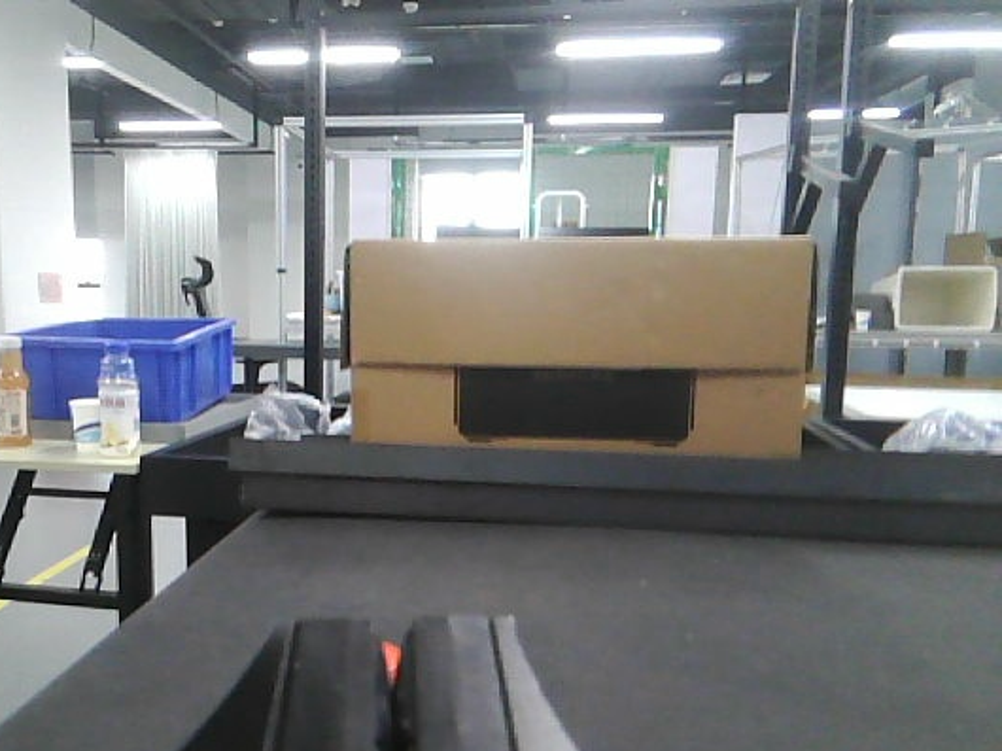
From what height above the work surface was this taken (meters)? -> The camera is at 0.252 m.
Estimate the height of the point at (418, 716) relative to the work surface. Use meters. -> It's 0.212 m up.
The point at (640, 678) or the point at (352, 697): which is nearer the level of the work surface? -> The point at (640, 678) is lower.
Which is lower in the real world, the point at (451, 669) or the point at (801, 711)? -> The point at (801, 711) is lower.
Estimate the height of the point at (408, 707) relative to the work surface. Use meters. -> It's 0.212 m up.
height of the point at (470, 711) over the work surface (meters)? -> Its height is 0.212 m.
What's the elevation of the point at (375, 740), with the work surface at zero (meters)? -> It's 0.211 m up.
